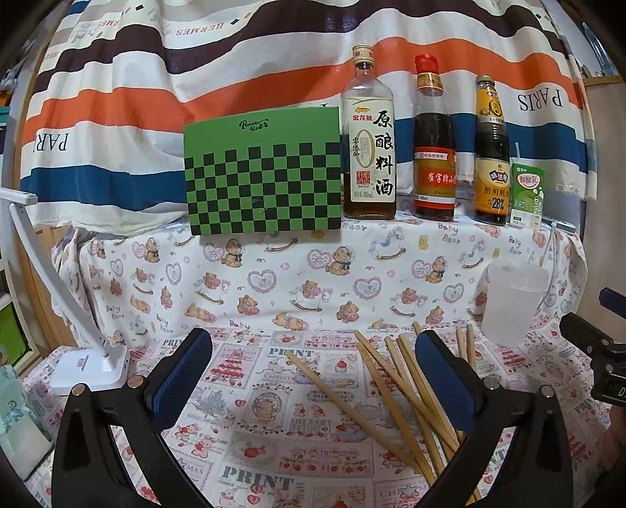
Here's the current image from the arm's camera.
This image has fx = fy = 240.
Camera-to-point (360, 425) range? Reply in plain English.
The depth is 16.9cm.
Let me know the depth of point (149, 127). Reply in plain English.
Depth: 25.1cm.
how far apart point (348, 270) and point (217, 391)
Reply in plain English.
Approximately 20.6cm.
closest to cam between point (445, 444) and point (322, 185)? Reply in plain English.
Point (445, 444) is nearer the lens.
